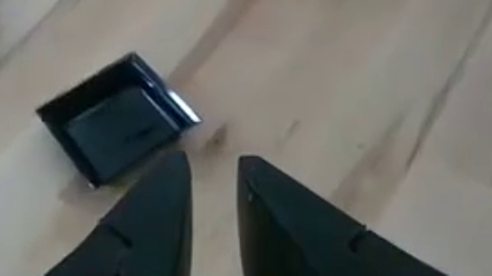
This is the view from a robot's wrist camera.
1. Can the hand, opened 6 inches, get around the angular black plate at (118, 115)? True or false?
True.
